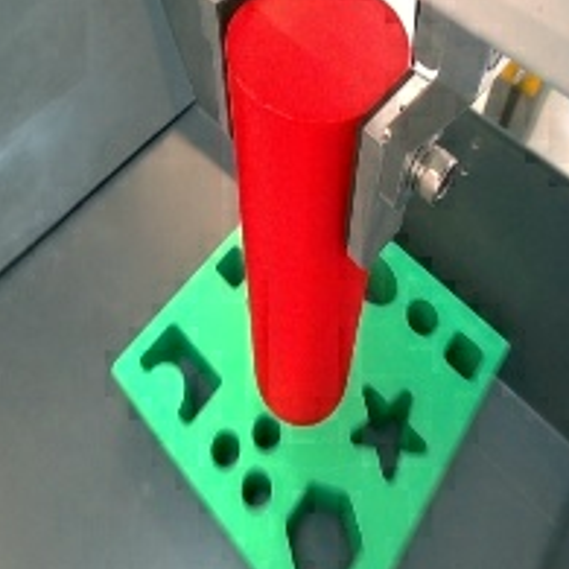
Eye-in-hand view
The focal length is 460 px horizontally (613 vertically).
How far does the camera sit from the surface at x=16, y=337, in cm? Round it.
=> 43
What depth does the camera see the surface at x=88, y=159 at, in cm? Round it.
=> 49
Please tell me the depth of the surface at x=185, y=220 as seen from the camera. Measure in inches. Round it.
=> 19
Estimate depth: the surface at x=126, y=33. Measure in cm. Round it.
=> 51
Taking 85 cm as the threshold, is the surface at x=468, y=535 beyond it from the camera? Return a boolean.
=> false
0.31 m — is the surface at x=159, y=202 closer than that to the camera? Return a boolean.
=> false
